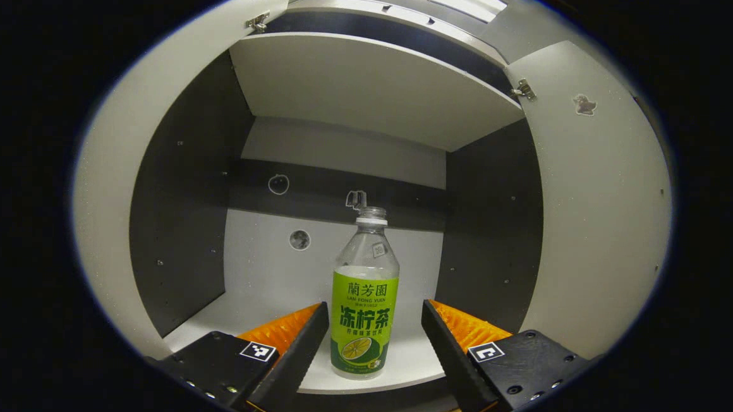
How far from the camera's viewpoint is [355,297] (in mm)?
143

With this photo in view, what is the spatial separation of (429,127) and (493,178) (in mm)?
171

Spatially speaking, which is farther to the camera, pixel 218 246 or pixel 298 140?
pixel 298 140

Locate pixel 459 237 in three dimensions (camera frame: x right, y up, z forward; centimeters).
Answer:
(19.8, -7.6, 39.9)

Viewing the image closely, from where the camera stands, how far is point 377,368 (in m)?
0.144

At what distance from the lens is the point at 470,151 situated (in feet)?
1.310

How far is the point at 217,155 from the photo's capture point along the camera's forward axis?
0.822ft

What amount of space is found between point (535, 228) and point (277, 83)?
48.0cm

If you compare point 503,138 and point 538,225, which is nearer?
point 538,225

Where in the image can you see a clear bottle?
(364, 325)

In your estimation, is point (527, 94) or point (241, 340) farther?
point (527, 94)

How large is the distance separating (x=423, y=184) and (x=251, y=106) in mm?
419

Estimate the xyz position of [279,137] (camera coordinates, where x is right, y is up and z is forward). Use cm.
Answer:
(-17.9, 16.0, 37.2)

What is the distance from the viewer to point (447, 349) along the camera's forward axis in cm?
7.9

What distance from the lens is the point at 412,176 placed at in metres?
0.439

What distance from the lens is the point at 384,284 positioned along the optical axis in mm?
146

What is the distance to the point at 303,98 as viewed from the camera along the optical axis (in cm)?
30.6

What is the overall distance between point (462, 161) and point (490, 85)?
0.226 metres
